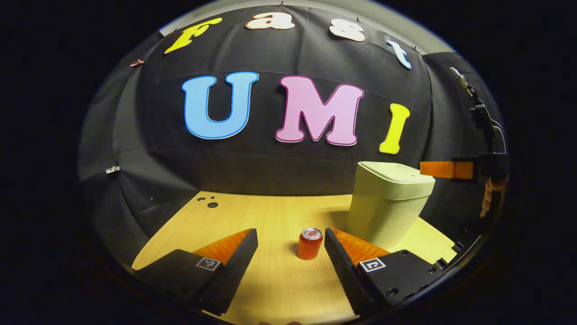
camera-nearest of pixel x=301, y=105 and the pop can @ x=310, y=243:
the pop can @ x=310, y=243
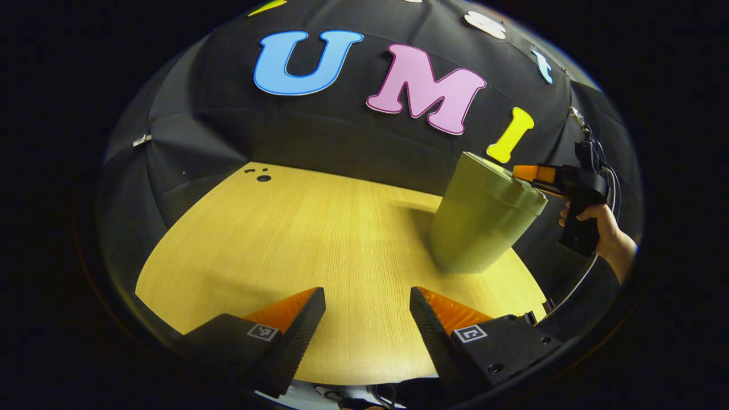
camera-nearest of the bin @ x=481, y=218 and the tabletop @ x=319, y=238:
the bin
